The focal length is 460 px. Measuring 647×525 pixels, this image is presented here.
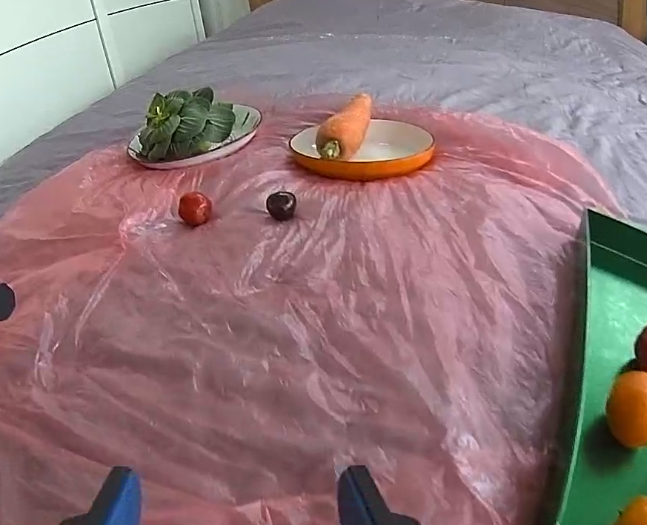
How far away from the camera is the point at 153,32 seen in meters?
1.543

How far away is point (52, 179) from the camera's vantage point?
486 millimetres

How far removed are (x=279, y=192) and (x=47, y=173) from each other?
404 millimetres

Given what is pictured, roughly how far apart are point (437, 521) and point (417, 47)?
1071mm

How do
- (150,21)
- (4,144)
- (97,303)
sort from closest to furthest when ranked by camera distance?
(97,303) → (4,144) → (150,21)

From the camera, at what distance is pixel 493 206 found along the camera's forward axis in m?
0.393

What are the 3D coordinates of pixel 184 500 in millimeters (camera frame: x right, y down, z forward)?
(-69, 122, 204)

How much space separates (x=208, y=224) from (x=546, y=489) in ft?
1.169

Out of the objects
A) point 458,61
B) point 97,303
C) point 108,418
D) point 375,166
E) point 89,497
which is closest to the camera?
point 89,497

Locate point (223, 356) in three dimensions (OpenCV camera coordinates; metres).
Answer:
(-0.065, 0.061, 0.287)

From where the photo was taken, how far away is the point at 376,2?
129.8cm

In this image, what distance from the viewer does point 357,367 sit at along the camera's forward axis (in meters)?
0.271

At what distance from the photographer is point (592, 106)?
0.755 metres

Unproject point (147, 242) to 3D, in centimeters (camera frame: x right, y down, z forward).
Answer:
(-16.3, -2.3, 40.7)

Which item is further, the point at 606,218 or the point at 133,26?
the point at 133,26

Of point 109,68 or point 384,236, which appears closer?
point 384,236

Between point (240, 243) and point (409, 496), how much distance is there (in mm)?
260

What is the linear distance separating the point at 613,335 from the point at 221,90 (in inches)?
28.38

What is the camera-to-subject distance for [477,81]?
81.1 cm

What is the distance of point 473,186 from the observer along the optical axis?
0.433 m

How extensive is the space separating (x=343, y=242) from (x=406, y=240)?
5.1 centimetres

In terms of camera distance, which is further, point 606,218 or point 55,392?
point 606,218

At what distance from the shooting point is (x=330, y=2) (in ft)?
4.418
